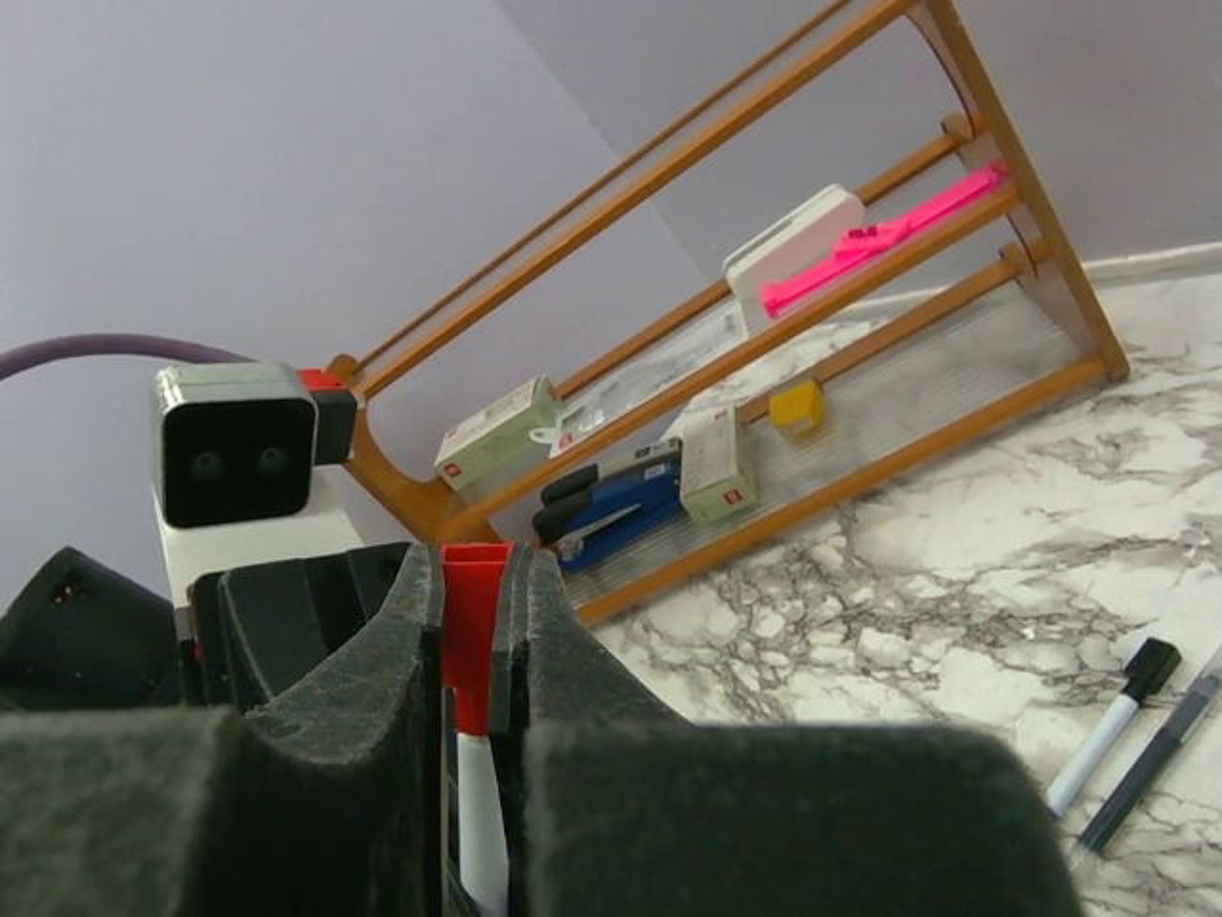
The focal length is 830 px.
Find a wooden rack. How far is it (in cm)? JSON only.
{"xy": [982, 352], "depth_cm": 64.3}
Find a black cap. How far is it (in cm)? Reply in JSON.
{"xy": [1158, 658], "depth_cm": 38.9}
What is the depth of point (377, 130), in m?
0.785
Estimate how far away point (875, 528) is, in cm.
58.7
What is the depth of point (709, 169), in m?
0.844
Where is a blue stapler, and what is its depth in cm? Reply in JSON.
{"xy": [606, 501], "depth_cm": 75.9}
